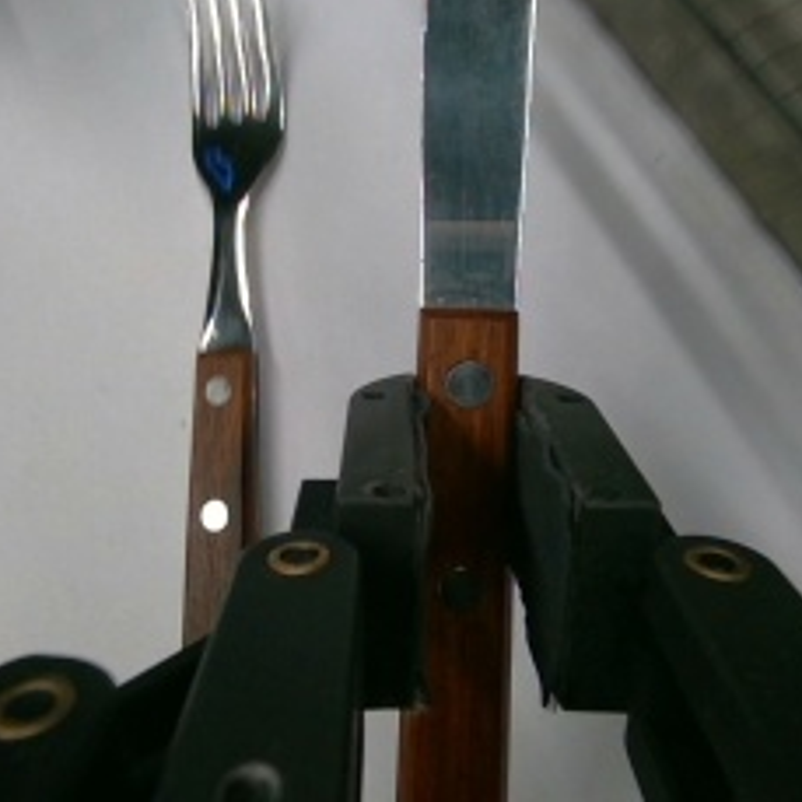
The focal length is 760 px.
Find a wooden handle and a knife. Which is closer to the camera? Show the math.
Wooden handle: pixel (222, 478), depth: about 16.2 cm
Knife: pixel (464, 639), depth: about 8.7 cm
Compare the depths: 8.7 < 16.2
Closer to the camera: knife
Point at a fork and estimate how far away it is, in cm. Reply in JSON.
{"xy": [236, 71], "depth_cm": 20.0}
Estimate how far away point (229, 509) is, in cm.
16.0
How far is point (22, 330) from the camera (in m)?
0.185
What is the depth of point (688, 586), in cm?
6.3
